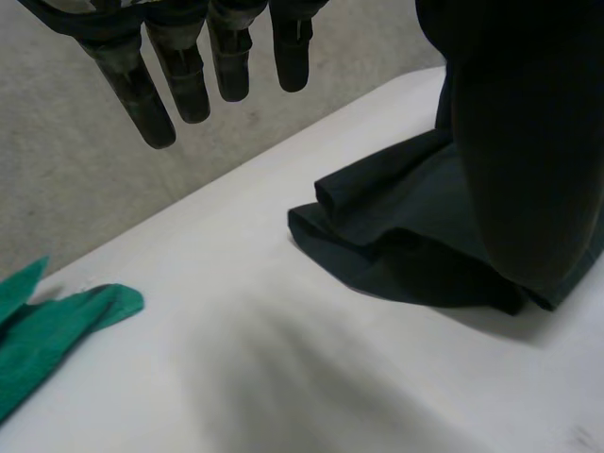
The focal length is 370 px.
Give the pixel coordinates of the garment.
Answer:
(425, 256)

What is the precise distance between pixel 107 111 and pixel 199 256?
0.350m

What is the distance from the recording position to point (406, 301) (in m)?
0.247

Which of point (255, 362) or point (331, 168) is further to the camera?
point (331, 168)

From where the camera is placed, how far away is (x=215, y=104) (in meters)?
0.702

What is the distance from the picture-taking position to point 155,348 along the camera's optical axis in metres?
0.306

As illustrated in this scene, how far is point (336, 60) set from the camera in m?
0.835

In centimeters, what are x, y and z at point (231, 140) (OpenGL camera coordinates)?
(-14.1, 17.8, -73.6)

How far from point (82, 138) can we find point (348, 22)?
0.610m

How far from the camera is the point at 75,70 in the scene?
572mm

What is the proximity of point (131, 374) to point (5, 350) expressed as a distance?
6.24 inches

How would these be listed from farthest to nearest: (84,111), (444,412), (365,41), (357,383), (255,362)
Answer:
1. (365,41)
2. (84,111)
3. (255,362)
4. (357,383)
5. (444,412)

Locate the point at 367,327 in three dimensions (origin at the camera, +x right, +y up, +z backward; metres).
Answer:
(0.042, -0.063, -0.240)

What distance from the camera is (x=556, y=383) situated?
16.8cm

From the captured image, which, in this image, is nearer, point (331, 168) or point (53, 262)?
point (331, 168)

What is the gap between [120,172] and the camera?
63.5 cm

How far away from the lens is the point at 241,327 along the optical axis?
28.7 centimetres

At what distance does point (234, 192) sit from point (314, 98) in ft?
1.138
